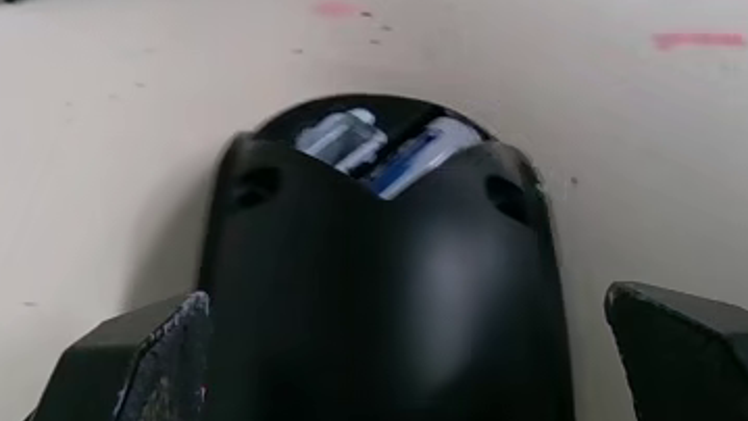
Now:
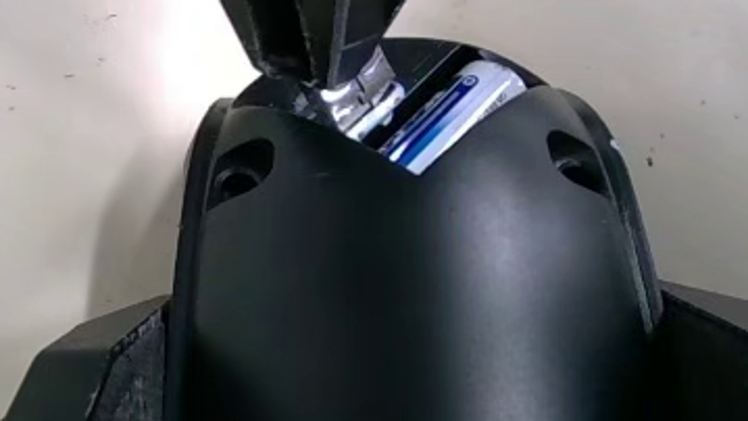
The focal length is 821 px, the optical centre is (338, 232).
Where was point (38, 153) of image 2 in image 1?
[90, 158]
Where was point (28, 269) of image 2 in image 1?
[82, 247]
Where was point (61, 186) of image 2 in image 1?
[108, 184]
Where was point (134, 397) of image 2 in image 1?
on the gripper
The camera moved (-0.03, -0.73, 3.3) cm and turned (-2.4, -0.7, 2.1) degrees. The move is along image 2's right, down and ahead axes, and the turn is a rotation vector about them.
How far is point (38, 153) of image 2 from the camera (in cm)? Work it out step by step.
In image 1: (90, 158)
Lens distortion: small
Without the rotation = (90, 158) rotated by (2.4, 0.7, -2.1) degrees = (97, 133)
Disparity in x = 97 - 38 = 59 px
Pixels from centre = 97 - 338 = -241 px
Depth = (focal length · move right - pixels from centre · move ahead) / disparity = (821 · (-0.03) - (-241) · 3.3) / 59 = (-24.63 - (-795.3)) / 59 = 770.67 / 59 = 13.1 cm
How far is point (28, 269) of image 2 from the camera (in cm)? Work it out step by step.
In image 1: (82, 247)
Lens distortion: small
Without the rotation = (82, 247) rotated by (2.4, 0.7, -2.1) degrees = (93, 222)
Disparity in x = 93 - 28 = 65 px
Pixels from centre = 93 - 338 = -245 px
Depth = (focal length · move right - pixels from centre · move ahead) / disparity = (821 · (-0.03) - (-245) · 3.3) / 65 = (-24.63 - (-808.5)) / 65 = 783.87 / 65 = 12.1 cm
